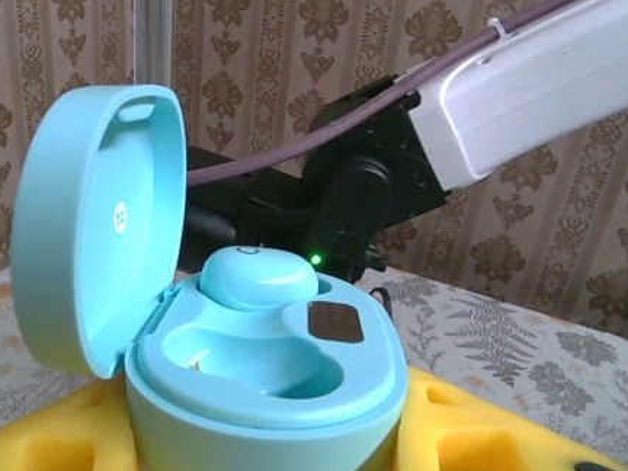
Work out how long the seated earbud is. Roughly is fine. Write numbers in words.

Two centimetres

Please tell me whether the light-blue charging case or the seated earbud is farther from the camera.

The seated earbud

